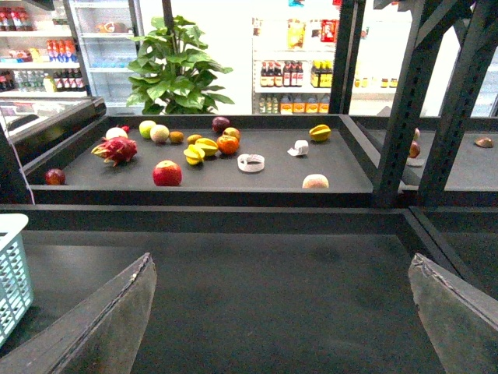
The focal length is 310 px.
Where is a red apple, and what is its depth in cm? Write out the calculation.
Location: (166, 173)
Edge pixels: (152, 172), (181, 172)
Size in pixels = 181 − 152 = 29 px
Physical size ≈ 9.3 cm
Distance = focal length × physical size ÷ size in pixels = 310 × 9.3 ÷ 29 = 99.4 cm
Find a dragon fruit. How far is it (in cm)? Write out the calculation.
Location: (118, 149)
Edge pixels: (102, 139), (130, 160)
Size in pixels = √((130 − 102)² + (160 − 139)²) = 35 px
Physical size ≈ 13.9 cm
Distance = focal length × physical size ÷ size in pixels = 310 × 13.9 ÷ 35 = 123.1 cm
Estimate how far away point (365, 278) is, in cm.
67.8
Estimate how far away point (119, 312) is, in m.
0.076
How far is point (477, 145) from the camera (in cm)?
129.1
